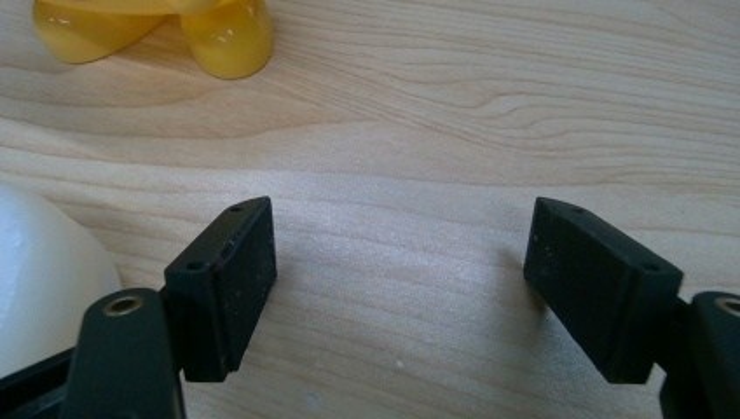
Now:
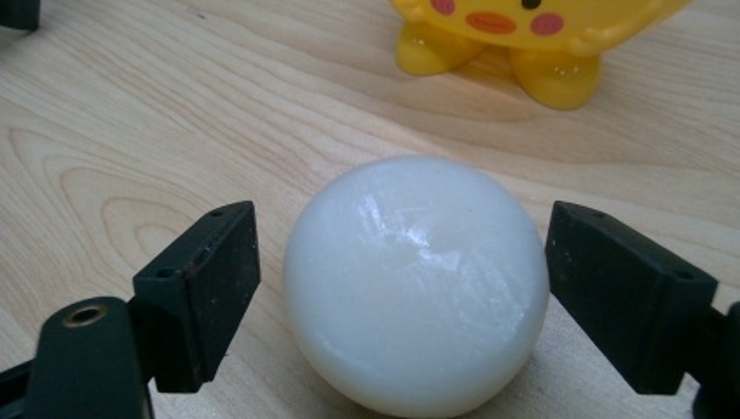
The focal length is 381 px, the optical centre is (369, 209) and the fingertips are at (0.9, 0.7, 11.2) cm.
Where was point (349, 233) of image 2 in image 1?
out of view
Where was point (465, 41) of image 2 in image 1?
[111, 16]
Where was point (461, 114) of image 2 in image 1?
[120, 102]
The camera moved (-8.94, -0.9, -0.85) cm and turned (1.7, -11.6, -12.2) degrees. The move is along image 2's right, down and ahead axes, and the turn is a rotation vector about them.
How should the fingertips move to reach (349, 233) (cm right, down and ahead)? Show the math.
Same point in image 1: out of view, so can't triangulate
Depth: about 9.3 cm
Right of the camera = (x - centre x) * depth / focal length = (349 - 369) * 9.3 / 381 = -0.5 cm
Down from the camera = (y - centre y) * depth / focal length = (233 - 209) * 9.3 / 381 = 0.6 cm
From the fingertips = (right, down, depth) - fingertips = (-0.5, 0.6, 9.3) - (0.9, 0.7, 11.2) = (-1.4, -0.1, -1.9) cm
Between the fingers? yes
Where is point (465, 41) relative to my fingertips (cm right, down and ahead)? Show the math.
Same point in image 1: (111, 16)
Lens distortion: small
Without the rotation = (111, 16) rotated by (-1.7, 11.6, 12.2) degrees = (252, 10)
Shift in x = 252 - 465 = -213 px
Pixels from centre = 252 - 369 = -117 px
Depth = (focal length * move right - pixels from centre * move ahead) / shift = (381 * (-8.94) - (-117) * (-0.85)) / (-213) = (-3406.14 - 99.45) / (-213) = -3505.59 / (-213) = 16.5 cm
Right of the camera = (x - centre x) * depth / focal length = (465 - 369) * 16.5 / 381 = 4.2 cm
Down from the camera = (y - centre y) * depth / focal length = (41 - 209) * 16.5 / 381 = -7.3 cm
From the fingertips = (right, down, depth) - fingertips = (4.2, -7.3, 16.5) - (0.9, 0.7, 11.2) = (3.3, -8.0, 5.3) cm
Between the fingers? no
